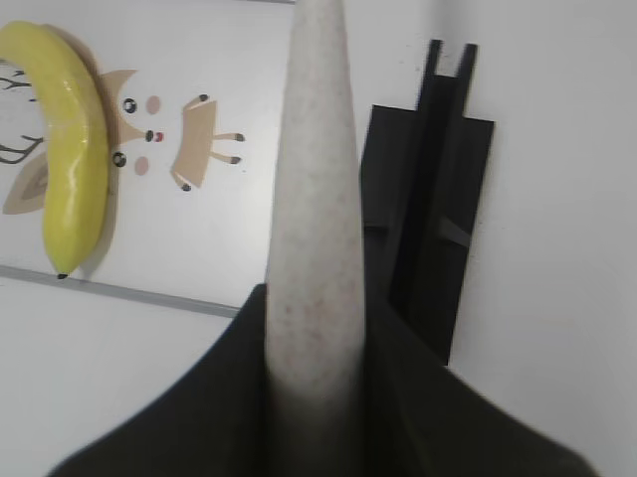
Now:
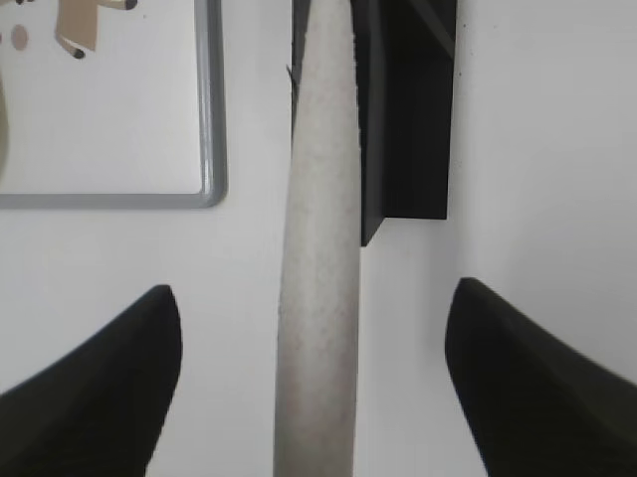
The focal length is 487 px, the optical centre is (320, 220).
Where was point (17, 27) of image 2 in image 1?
[142, 158]
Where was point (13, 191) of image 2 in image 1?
[107, 280]
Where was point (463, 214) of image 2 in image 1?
[461, 363]
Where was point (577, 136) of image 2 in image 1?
[553, 320]
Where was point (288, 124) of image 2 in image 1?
hidden
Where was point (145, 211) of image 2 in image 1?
[211, 314]
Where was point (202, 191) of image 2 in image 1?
hidden
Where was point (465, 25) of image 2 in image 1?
[480, 223]
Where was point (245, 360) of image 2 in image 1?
hidden
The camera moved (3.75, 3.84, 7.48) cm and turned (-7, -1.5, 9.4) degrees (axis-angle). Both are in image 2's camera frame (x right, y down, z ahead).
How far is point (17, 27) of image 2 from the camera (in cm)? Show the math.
Match in image 1: (142, 158)
Lens distortion: small
Corrected for the turn = (142, 158) rotated by (7, 1.5, -9.4) degrees = (140, 127)
Parallax in x = 140 - 17 = 123 px
Pixels from centre = 140 - 320 = -180 px
Depth = (focal length * move right - pixels from centre * move ahead) / parallax = (487 * 3.75 - (-180) * 7.48) / 123 = (1826.25 - (-1346.4)) / 123 = 3172.65 / 123 = 25.8 cm
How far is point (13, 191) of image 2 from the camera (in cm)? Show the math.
Match in image 1: (107, 280)
Lens distortion: small
Corrected for the turn = (107, 280) rotated by (7, 1.5, -9.4) degrees = (132, 252)
Parallax in x = 132 - 13 = 119 px
Pixels from centre = 132 - 320 = -188 px
Depth = (focal length * move right - pixels from centre * move ahead) / parallax = (487 * 3.75 - (-188) * 7.48) / 119 = (1826.25 - (-1406.24)) / 119 = 3232.49 / 119 = 27.2 cm
